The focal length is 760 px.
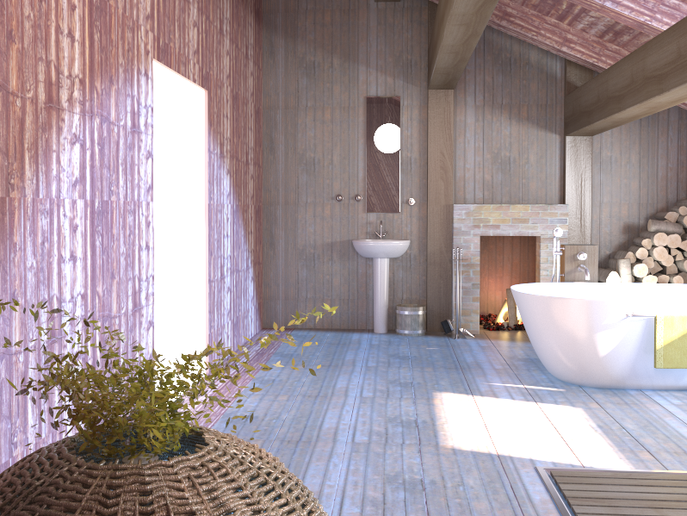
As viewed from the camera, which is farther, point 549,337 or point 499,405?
point 549,337

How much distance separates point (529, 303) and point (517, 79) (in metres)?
3.17

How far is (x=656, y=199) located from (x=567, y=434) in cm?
422

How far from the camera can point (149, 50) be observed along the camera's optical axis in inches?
174

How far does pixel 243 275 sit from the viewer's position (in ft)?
23.2

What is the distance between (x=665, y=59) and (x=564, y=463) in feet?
8.71

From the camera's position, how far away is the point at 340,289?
7.99 m

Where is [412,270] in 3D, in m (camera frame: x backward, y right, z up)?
(-7.93, 0.71, -0.12)

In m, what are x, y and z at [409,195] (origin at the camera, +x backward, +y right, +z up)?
(-7.88, 0.68, 0.64)

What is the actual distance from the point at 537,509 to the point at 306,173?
17.1ft

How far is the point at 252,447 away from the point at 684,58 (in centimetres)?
392

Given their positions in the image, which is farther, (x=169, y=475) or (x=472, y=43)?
(x=472, y=43)

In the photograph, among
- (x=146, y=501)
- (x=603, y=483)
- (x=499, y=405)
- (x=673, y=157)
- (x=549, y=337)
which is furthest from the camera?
(x=673, y=157)

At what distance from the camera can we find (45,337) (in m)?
3.18

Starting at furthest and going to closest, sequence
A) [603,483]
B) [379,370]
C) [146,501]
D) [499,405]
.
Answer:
[379,370], [499,405], [603,483], [146,501]

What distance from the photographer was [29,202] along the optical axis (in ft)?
9.92

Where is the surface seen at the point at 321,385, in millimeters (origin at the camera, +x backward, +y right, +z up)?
(-5436, -157, -901)

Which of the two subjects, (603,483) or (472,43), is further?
(472,43)

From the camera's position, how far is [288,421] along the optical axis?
4509 millimetres

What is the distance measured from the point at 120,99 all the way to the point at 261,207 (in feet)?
13.0

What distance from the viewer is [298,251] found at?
7.99 m

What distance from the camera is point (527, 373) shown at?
232 inches

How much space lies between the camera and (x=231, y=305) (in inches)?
259
